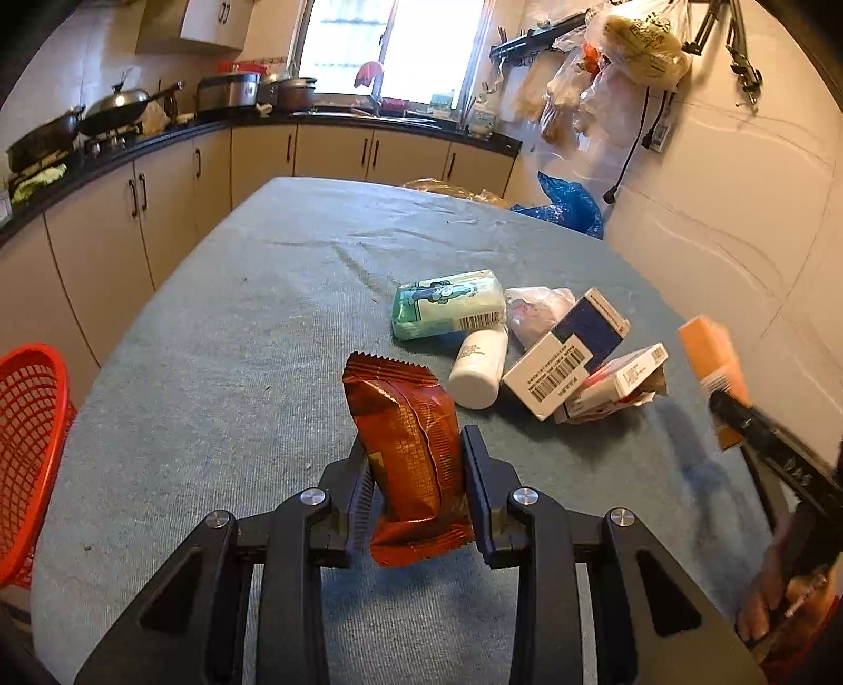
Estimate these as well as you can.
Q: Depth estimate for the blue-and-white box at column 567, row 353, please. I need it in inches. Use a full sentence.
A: The range from the camera to the blue-and-white box at column 567, row 353 is 6.5 in.
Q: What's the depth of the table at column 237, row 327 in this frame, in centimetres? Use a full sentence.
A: The z-distance from the camera to the table at column 237, row 327 is 19.6 cm.
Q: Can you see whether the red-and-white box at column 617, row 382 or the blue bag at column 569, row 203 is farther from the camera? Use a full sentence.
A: Out of the red-and-white box at column 617, row 382 and the blue bag at column 569, row 203, the one further from the camera is the blue bag.
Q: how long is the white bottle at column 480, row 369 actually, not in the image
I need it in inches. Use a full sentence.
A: The physical length of the white bottle at column 480, row 369 comes to roughly 2.0 in.
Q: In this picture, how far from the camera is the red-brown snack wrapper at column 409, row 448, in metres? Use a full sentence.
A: The red-brown snack wrapper at column 409, row 448 sits 0.095 m from the camera.
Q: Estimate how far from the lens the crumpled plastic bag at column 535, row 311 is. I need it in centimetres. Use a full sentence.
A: The crumpled plastic bag at column 535, row 311 is at a depth of 21.6 cm.
